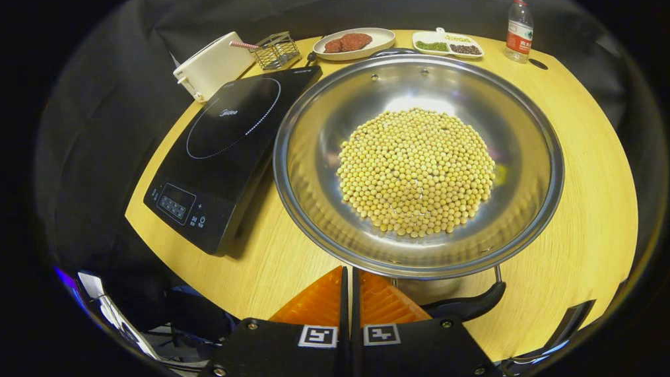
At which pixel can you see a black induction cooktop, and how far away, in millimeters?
[226,149], 266 millimeters

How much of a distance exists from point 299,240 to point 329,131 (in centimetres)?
14.6

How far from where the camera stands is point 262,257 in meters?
0.236

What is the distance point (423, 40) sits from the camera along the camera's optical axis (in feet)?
1.150

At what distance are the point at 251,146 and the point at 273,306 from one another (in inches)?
8.84

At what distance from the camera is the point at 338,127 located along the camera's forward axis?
236 mm

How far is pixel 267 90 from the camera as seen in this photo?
315 mm

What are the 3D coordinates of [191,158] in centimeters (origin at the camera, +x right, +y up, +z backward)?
(-23.5, 5.3, -28.4)

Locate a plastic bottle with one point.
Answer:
[519, 31]

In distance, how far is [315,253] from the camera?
223 mm

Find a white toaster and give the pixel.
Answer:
[209, 65]

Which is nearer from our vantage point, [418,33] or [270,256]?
[270,256]

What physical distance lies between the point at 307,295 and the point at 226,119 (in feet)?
1.079

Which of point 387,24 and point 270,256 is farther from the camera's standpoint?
point 387,24

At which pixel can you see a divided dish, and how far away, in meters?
[448, 45], 0.321 meters

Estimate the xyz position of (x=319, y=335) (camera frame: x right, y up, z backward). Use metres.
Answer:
(-0.007, -0.065, -0.063)

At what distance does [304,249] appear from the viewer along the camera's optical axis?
0.750ft

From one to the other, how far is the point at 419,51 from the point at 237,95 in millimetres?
387

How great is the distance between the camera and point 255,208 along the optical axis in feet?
0.892

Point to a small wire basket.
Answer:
(276, 49)

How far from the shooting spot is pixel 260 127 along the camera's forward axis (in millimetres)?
270

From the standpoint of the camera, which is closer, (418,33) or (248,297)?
(248,297)

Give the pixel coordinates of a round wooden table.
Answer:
[581, 156]
